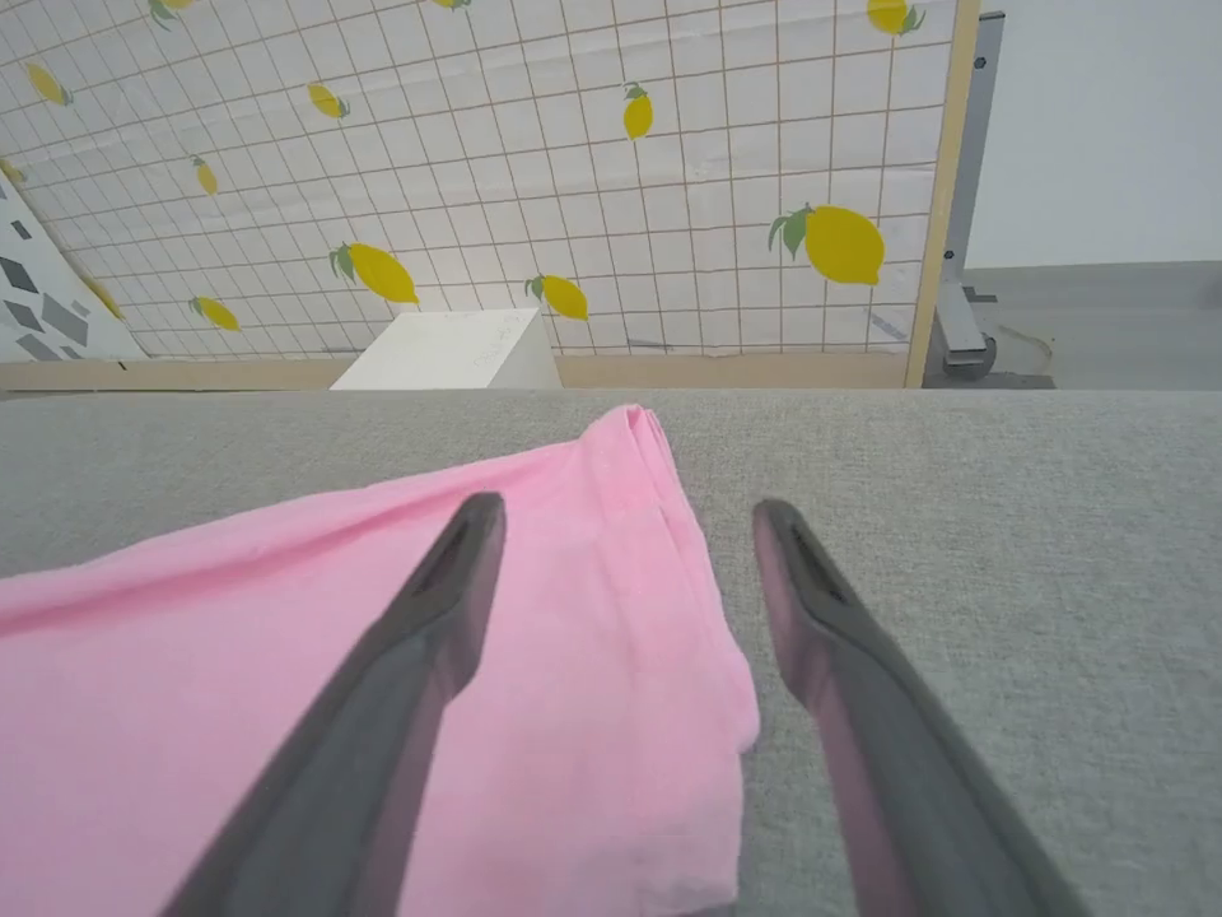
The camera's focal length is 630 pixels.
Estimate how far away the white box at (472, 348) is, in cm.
82.8
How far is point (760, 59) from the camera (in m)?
0.57
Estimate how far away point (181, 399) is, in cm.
36.1
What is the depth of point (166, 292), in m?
0.99
